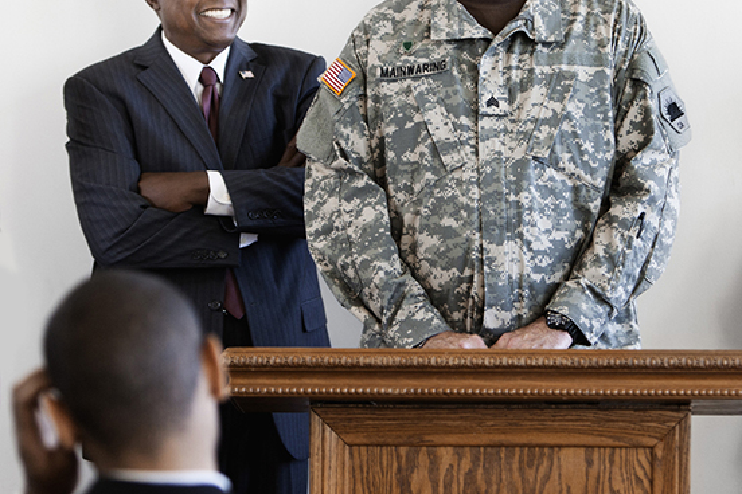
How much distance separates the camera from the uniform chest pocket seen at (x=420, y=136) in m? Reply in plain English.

The uniform chest pocket seen at (x=420, y=136) is at a depth of 2.06 m.

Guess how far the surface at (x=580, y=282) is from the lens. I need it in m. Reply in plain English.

The camera is separated from the surface at (x=580, y=282) by 1.97 m.

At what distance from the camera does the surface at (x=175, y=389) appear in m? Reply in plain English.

The distance from the camera to the surface at (x=175, y=389) is 1.21 m.

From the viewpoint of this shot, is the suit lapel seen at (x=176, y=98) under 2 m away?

no

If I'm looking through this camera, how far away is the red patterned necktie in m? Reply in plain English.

From where the picture was taken, the red patterned necktie is about 2.43 m away.

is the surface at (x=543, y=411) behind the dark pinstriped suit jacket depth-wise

no

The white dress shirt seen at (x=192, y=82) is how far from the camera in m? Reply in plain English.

The white dress shirt seen at (x=192, y=82) sits 2.44 m from the camera.

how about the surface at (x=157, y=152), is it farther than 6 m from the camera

no

